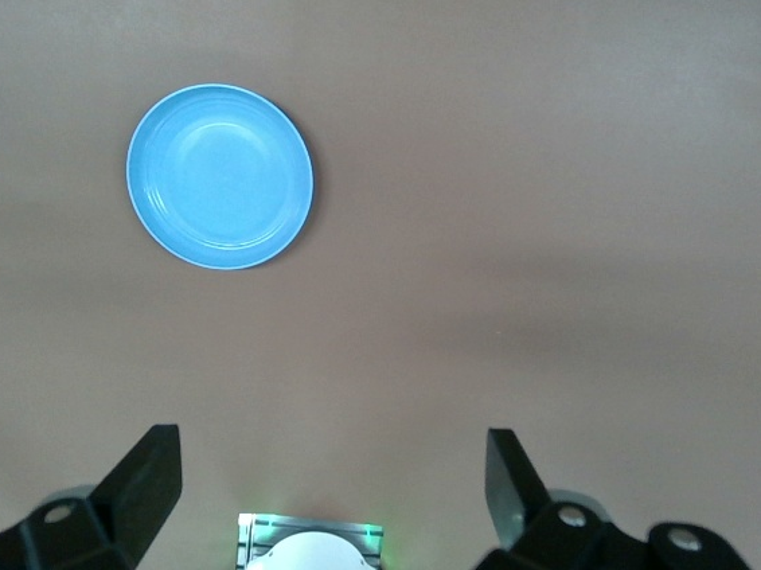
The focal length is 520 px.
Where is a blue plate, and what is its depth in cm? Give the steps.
Location: (218, 160)
Edge pixels: (127, 176), (311, 176)
Size in pixels = 311 - 127 = 184 px
Physical size ≈ 19.7 cm
Depth = focal length × physical size / size in pixels = 520 × 19.7 / 184 = 55.7 cm
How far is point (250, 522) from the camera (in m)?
0.692
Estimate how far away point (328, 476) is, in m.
0.674
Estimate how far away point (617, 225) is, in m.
0.591
